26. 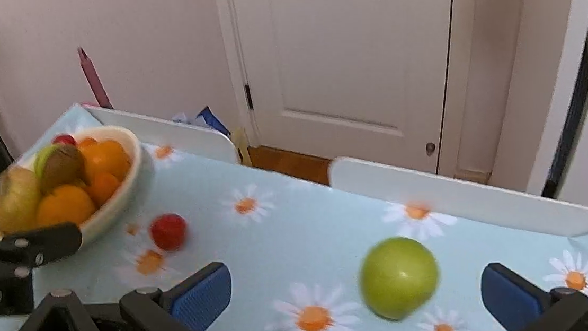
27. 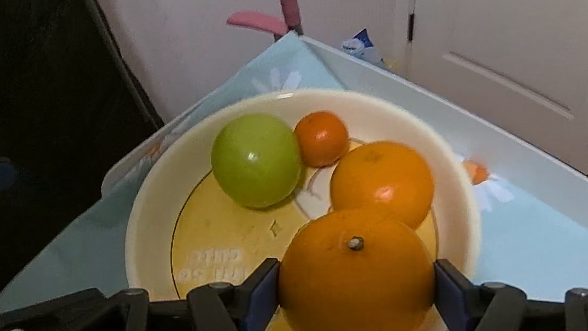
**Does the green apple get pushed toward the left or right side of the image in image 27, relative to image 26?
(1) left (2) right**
(1)

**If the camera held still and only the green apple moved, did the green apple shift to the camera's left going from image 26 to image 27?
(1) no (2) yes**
(2)

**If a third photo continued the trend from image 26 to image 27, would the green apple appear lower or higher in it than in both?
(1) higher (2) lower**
(1)

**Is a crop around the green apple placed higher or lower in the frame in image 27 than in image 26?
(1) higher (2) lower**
(1)

